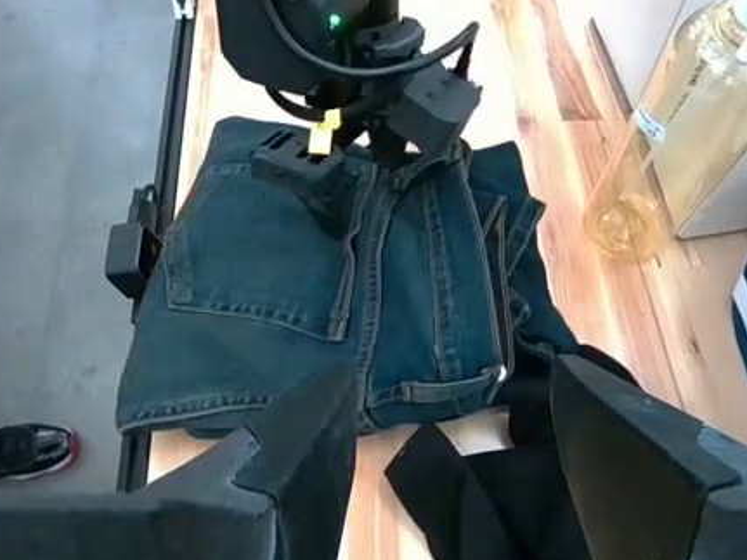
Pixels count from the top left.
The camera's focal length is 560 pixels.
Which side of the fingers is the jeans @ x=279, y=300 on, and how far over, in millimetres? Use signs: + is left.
95
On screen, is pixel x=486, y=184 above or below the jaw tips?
above
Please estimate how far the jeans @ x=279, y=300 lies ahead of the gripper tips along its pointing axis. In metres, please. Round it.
0.28
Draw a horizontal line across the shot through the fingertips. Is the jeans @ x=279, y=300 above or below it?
above
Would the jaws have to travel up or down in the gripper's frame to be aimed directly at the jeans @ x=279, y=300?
down
